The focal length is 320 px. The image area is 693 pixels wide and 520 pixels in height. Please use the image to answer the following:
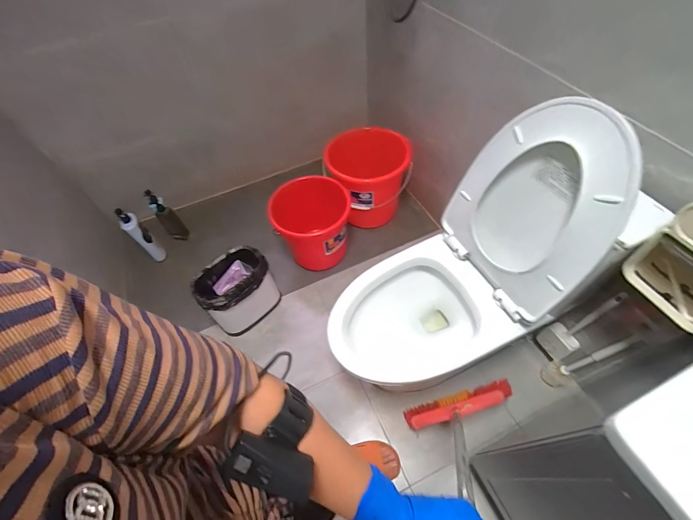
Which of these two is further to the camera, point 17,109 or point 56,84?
point 17,109

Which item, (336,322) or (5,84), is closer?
(336,322)

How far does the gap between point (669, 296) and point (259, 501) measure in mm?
808

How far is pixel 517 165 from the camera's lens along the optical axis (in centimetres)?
72.5

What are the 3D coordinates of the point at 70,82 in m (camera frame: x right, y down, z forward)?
(-0.887, -0.571, 1.039)

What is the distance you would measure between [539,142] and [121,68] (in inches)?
43.38

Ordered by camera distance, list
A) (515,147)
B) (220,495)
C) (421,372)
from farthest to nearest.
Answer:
1. (421,372)
2. (515,147)
3. (220,495)

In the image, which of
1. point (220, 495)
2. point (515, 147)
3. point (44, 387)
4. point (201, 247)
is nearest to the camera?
point (44, 387)

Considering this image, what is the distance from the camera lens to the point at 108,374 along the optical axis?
0.611 feet

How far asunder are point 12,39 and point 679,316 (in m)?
1.831

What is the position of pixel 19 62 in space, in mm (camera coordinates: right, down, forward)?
(-1029, -622, 1019)

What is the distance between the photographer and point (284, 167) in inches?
70.65

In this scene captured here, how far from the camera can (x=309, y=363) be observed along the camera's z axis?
1197mm

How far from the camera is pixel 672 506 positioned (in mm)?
311

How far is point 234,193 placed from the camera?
1.729m

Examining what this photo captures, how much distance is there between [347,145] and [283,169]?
0.599 m

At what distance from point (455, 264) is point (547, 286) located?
0.310 metres

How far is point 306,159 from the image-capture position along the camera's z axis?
1.886 m

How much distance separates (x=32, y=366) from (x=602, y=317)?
1.209 meters

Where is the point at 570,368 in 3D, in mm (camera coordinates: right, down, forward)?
(709, 343, 1030)

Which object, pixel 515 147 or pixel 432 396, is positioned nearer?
pixel 515 147

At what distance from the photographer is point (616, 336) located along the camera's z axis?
93.2 cm

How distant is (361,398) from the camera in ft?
3.699
